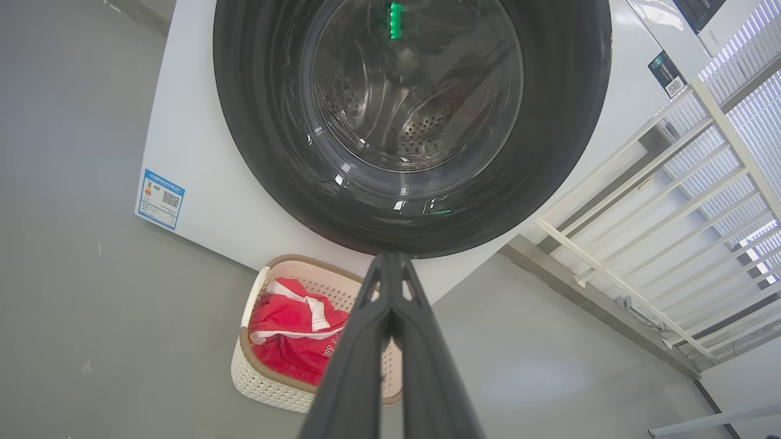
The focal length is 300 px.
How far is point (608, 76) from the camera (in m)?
0.347
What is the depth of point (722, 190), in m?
1.458
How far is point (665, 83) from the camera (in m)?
0.400
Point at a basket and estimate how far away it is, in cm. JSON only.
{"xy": [269, 388], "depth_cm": 42.6}
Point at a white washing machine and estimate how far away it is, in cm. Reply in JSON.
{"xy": [383, 125], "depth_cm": 48.1}
